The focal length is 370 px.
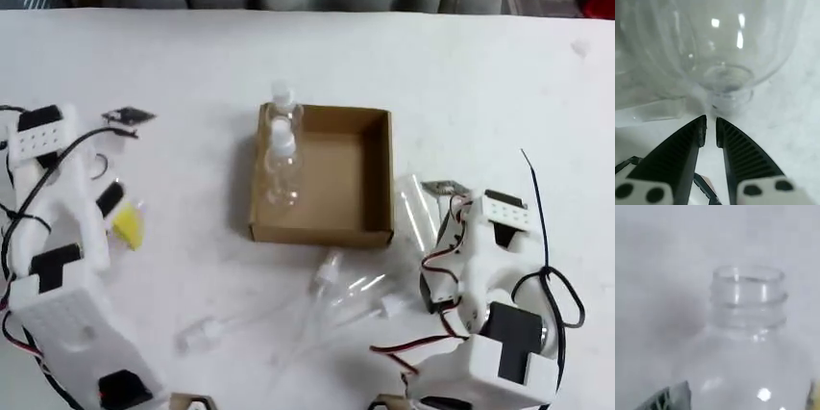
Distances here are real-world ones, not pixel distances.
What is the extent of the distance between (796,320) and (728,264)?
0.038 metres

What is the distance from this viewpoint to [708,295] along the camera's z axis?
5.54 inches

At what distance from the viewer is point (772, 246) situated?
0.448 feet

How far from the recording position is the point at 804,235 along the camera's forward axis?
137mm

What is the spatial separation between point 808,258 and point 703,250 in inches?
1.57

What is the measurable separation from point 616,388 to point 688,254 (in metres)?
0.064

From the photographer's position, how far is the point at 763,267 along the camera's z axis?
139mm

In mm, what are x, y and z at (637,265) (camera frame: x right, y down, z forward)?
(-27, -14, 132)

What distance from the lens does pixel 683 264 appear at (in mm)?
134

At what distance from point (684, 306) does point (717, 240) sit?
28 mm

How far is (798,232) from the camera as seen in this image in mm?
136

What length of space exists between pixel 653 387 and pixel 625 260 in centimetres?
5.6

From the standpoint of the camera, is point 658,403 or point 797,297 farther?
point 797,297

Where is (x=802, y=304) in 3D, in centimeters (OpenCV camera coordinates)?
(3.4, -0.1, 15.0)

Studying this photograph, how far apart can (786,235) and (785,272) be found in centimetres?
1.4

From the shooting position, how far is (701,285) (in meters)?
0.139

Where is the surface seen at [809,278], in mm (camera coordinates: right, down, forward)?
(36, -11, 145)

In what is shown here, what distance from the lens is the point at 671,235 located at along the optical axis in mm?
129

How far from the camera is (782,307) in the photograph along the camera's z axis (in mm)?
146
